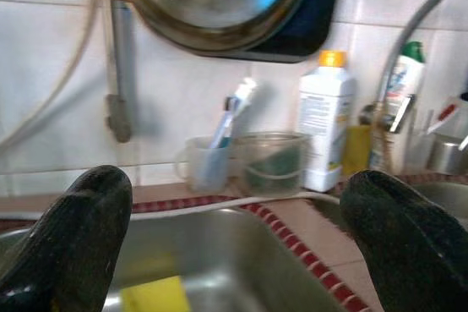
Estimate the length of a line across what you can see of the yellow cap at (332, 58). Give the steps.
Physical span ≈ 3.9 cm
Opposite edges: (319, 57), (344, 59)
Apparent span = sqrt((344 - 319)^2 + (59 - 57)^2) = 25 px
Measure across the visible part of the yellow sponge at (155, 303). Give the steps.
Physical span ≈ 9.2 cm
Opposite edges: (122, 311), (186, 297)
Apparent span = sqrt((186 - 122)^2 + (311 - 297)^2) = 66 px
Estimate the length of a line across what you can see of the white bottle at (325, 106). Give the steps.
Physical span ≈ 22.5 cm
Opposite edges: (319, 191), (330, 50)
Apparent span = sqrt((330 - 319)^2 + (191 - 50)^2) = 141 px
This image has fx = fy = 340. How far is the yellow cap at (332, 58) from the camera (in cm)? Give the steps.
Distance from the camera = focal length * physical span / apparent span = 340 * 3.9 / 25 = 53.0 cm
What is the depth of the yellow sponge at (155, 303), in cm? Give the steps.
Distance from the camera = focal length * physical span / apparent span = 340 * 9.2 / 66 = 47.4 cm
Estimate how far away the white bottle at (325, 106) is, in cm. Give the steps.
Distance from the camera = focal length * physical span / apparent span = 340 * 22.5 / 141 = 54.3 cm
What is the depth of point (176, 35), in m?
0.469
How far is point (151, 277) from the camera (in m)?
0.527
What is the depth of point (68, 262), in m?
0.062
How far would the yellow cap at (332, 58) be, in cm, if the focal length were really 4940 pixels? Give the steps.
Distance from the camera = focal length * physical span / apparent span = 4940 * 3.9 / 25 = 770.6 cm
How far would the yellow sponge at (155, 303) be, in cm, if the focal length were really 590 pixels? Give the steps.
Distance from the camera = focal length * physical span / apparent span = 590 * 9.2 / 66 = 82.2 cm
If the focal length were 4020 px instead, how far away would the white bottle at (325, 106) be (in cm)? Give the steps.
Distance from the camera = focal length * physical span / apparent span = 4020 * 22.5 / 141 = 641.5 cm
